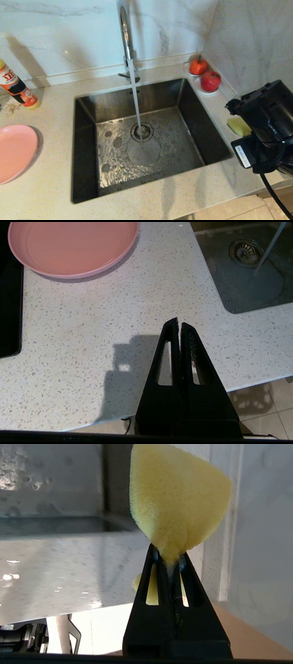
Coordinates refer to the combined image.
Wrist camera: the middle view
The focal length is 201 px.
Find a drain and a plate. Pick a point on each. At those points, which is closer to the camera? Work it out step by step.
Drain: at (244, 250), depth ≈ 64.2 cm
Plate: at (72, 247), depth ≈ 33.6 cm
Compare the depths: 33.6 < 64.2
Closer to the camera: plate
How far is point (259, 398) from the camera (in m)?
1.015
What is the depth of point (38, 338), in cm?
27.8
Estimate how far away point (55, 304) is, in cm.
29.7
